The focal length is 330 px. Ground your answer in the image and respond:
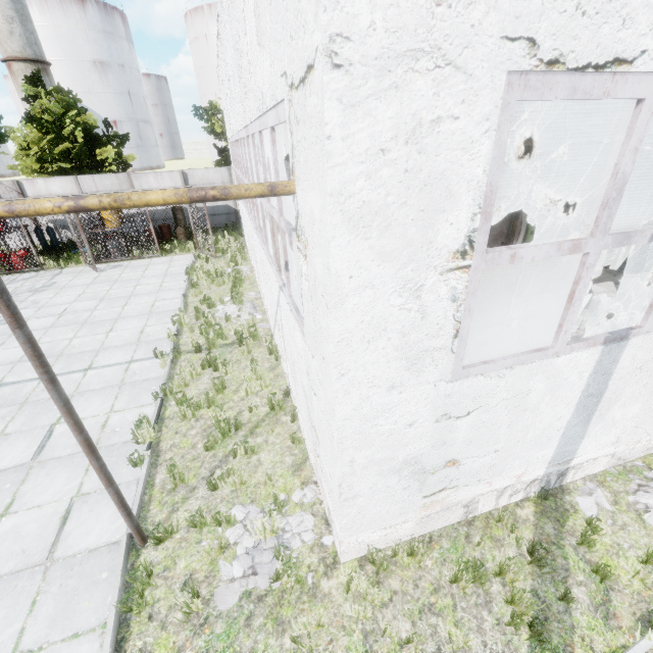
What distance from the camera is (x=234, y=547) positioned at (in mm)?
4551

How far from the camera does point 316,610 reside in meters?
3.90

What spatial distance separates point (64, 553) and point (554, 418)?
270 inches

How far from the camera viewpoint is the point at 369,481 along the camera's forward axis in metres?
3.65

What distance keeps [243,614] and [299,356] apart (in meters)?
3.17

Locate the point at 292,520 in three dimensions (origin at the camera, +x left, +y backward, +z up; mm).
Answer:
(498, -4762, -2835)

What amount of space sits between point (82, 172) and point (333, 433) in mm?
26504

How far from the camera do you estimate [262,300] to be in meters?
11.7

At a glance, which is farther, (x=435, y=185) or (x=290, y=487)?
(x=290, y=487)

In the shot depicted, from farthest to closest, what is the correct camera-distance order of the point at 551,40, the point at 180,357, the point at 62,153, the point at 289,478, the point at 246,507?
the point at 62,153 > the point at 180,357 > the point at 289,478 > the point at 246,507 > the point at 551,40

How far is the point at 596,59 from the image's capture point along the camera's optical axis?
2.17m

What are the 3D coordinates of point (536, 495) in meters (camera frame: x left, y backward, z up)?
(-3.23, -5.02, -2.60)

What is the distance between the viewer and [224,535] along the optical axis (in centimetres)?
443

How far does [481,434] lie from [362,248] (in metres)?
2.84

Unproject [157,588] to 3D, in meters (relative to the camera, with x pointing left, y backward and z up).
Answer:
(2.15, -4.16, -3.34)

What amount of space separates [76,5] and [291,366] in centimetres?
10892

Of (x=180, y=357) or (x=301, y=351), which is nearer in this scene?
(x=301, y=351)

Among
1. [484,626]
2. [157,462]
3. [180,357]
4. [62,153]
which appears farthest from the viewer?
[62,153]

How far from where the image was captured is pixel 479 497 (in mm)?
4566

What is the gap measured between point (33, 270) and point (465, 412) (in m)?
20.3

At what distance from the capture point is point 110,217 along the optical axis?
15.9 metres

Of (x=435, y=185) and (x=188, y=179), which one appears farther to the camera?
(x=188, y=179)

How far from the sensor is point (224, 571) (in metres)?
4.27
